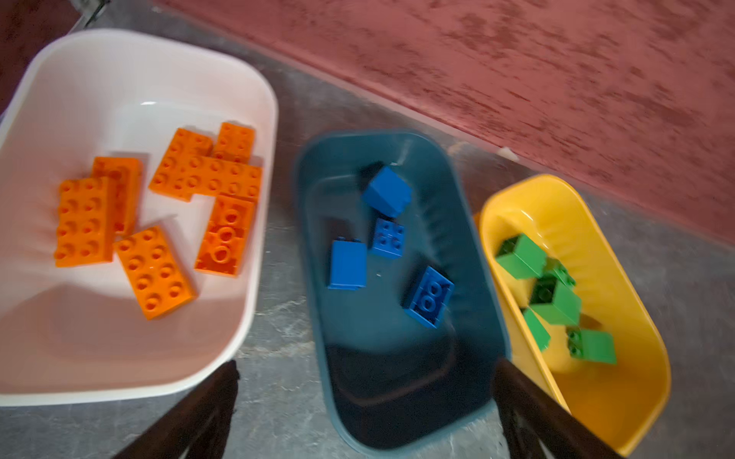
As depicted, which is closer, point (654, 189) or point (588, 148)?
point (588, 148)

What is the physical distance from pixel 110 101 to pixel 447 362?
397 mm

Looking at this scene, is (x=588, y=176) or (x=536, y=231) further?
(x=588, y=176)

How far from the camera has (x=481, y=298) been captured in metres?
0.244

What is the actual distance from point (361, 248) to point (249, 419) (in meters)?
0.162

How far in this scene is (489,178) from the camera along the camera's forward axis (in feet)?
1.188

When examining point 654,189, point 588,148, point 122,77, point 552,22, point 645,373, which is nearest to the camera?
point 122,77

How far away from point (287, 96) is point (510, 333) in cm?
34.3

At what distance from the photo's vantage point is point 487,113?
360 millimetres

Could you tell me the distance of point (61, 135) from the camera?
0.656 feet

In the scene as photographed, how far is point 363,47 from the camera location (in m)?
0.314

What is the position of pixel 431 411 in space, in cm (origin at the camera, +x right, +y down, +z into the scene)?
(5.5, 14.3, 21.5)

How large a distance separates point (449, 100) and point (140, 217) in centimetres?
37.4

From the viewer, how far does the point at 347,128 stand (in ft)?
1.046

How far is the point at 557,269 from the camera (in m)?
0.309

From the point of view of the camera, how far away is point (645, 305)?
0.381 meters

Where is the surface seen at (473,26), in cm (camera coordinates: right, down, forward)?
(11.3, -19.5, 26.9)
